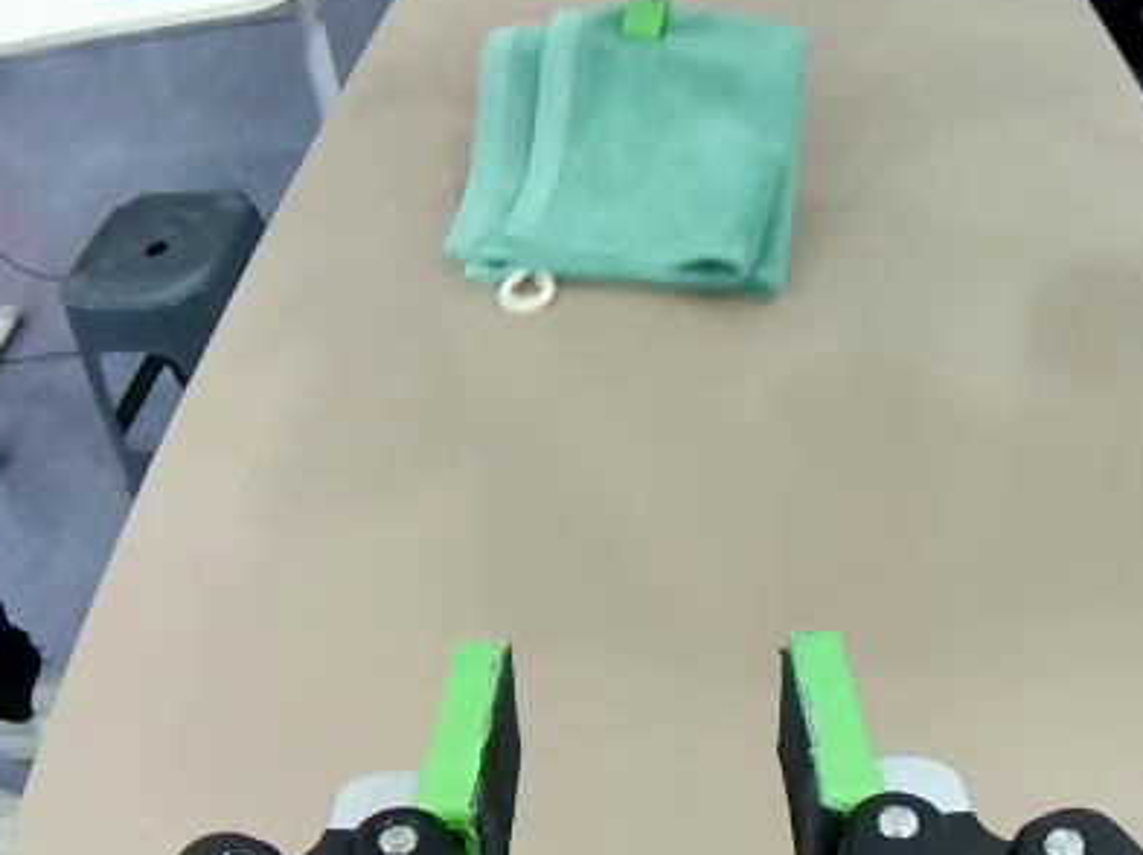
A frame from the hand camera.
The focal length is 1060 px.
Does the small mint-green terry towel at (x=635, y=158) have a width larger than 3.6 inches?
Yes
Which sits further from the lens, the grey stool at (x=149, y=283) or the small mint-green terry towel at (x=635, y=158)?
That's the grey stool.
